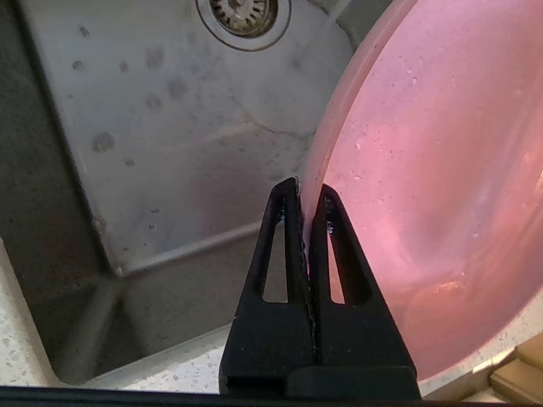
1. Is the spot at pixel <526, 129> nearer the camera than the spot at pixel <310, 121>, or is it the reverse?
The spot at pixel <526, 129>
2. Quick one: depth of the spot at pixel <143, 285>?
About 0.384 m
3. how far away is the spot at pixel <494, 323> from the camera in this shot
About 0.199 m
4. Measure how far the spot at pixel <494, 323> and the spot at pixel <143, 285> are from each other.
About 0.315 m
5. Length of the straight line joining the spot at pixel <400, 126> and the spot at pixel <43, 108>?
About 0.358 m
6. does the spot at pixel <214, 338> sit closer to the lens than the spot at pixel <400, 126> does
No
